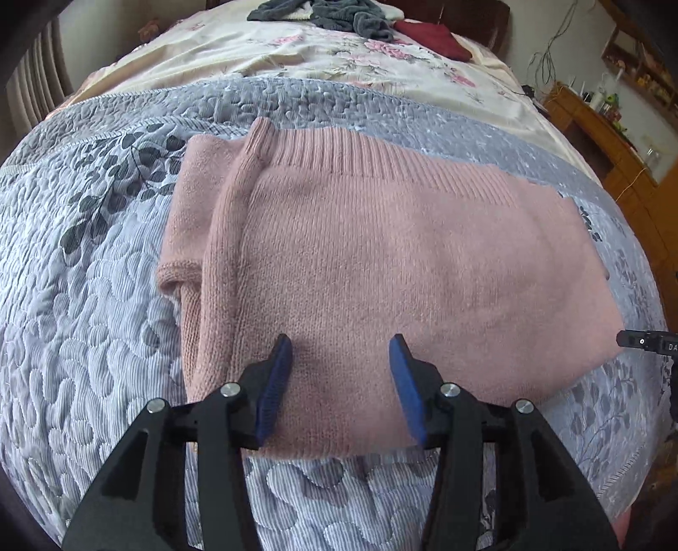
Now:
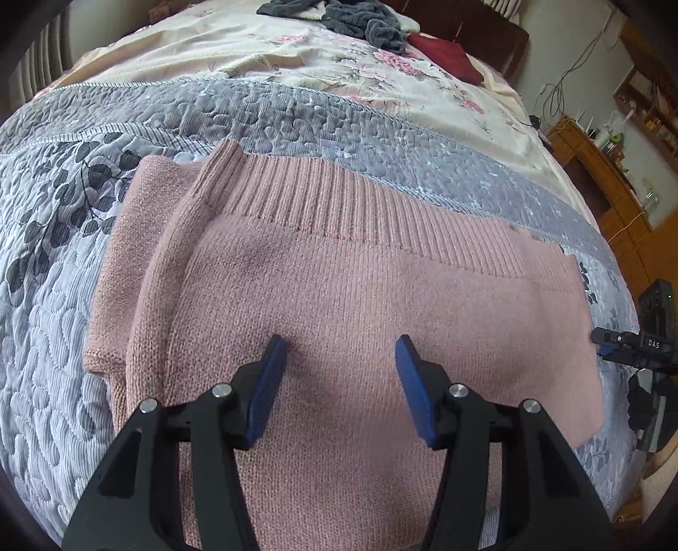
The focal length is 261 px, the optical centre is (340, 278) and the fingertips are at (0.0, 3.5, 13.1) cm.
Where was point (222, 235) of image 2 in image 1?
[274, 176]
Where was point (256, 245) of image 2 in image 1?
[302, 182]
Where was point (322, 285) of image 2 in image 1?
[357, 204]
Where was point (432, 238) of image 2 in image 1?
[437, 177]
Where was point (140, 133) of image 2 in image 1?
[180, 122]
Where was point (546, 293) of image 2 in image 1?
[546, 223]
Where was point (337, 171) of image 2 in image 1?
[354, 134]
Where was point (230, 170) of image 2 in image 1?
[269, 138]
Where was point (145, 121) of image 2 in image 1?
[182, 113]
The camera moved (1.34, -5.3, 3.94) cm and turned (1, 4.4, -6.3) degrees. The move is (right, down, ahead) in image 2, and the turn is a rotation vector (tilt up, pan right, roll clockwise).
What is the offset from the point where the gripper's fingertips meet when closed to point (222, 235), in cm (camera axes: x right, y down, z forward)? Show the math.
In image 1: (274, 176)
Lens distortion: too large to triangulate
Depth by eye ≈ 13.6 cm
Right of the camera ≈ -6.7 cm
Down from the camera ≈ -2.5 cm
From the fingertips = (right, down, depth) - fingertips = (-6.7, -2.5, 13.6) - (0.0, 3.5, 13.1) = (-6.7, -6.0, 0.5) cm
If I closed now, would that point be between the fingertips? no
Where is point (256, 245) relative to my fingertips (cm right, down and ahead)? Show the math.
In image 1: (302, 182)
Lens distortion: too large to triangulate
Depth by eye ≈ 14.3 cm
Right of the camera ≈ -4.8 cm
Down from the camera ≈ -1.9 cm
From the fingertips = (right, down, depth) - fingertips = (-4.8, -1.9, 14.3) - (0.0, 3.5, 13.1) = (-4.8, -5.4, 1.2) cm
If I closed now, would that point be between the fingertips? no
